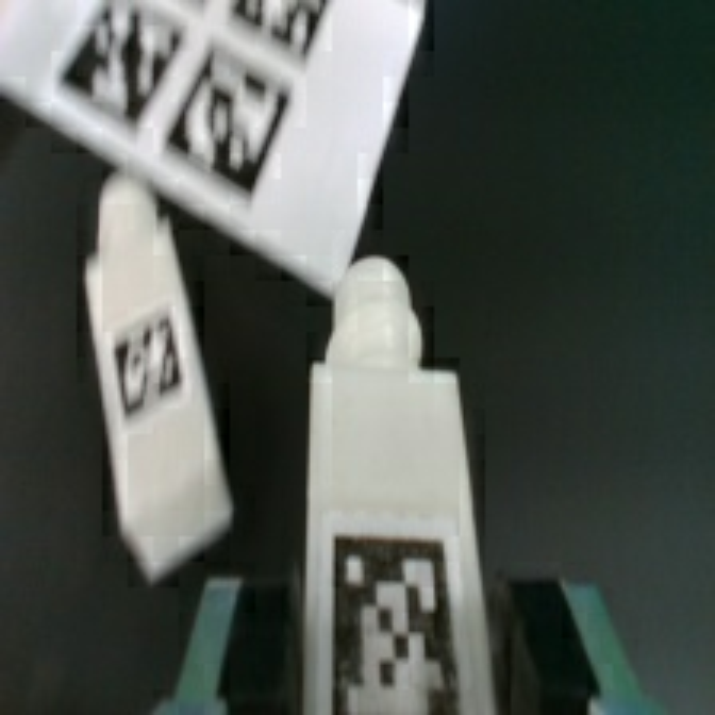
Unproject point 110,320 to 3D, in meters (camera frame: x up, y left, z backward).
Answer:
(0.006, 0.091, -0.183)

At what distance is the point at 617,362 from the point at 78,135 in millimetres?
242

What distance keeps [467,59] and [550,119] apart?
44 mm

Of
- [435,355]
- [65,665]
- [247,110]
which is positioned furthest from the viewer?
[247,110]

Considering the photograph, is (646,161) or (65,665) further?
(646,161)

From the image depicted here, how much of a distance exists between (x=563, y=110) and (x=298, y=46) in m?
0.133

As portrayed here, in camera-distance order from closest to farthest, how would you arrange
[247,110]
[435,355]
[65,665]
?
[65,665] → [435,355] → [247,110]

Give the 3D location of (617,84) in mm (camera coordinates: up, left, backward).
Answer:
(77, -130, -258)

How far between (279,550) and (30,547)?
87 mm

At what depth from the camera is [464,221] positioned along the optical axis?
227 mm

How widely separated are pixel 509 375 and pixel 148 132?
17.1 centimetres

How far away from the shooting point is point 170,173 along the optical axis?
22.5 centimetres

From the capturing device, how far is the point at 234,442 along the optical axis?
19.4 cm

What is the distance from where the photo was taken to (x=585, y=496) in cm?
19.5

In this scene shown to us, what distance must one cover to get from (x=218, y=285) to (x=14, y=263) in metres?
0.083

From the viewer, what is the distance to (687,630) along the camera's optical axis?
184 mm

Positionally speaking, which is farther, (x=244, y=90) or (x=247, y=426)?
(x=244, y=90)

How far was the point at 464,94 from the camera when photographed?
250 millimetres

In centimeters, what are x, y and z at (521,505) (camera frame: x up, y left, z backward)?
(-3.3, -6.0, -19.2)

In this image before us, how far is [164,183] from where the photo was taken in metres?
0.223

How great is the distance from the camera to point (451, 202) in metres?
0.230

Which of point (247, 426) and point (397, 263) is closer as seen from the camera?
point (247, 426)

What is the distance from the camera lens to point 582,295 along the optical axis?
8.68 inches
